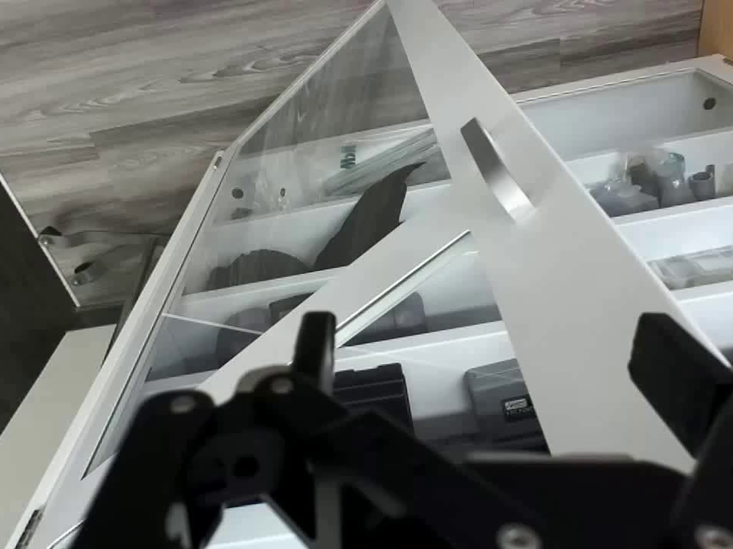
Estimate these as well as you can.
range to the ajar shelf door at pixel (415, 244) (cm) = 36
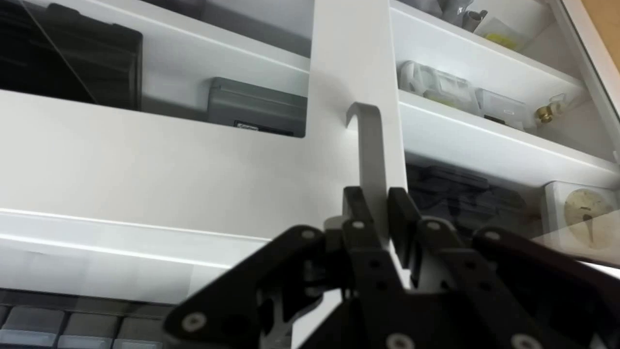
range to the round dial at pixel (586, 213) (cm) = 65
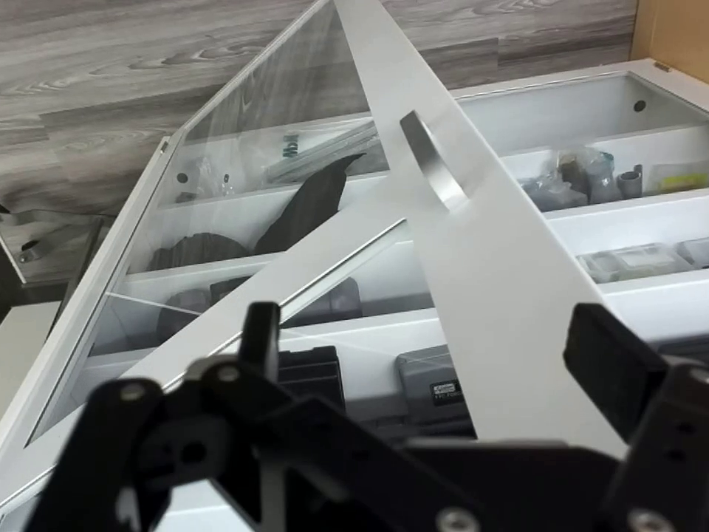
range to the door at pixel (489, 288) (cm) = 25
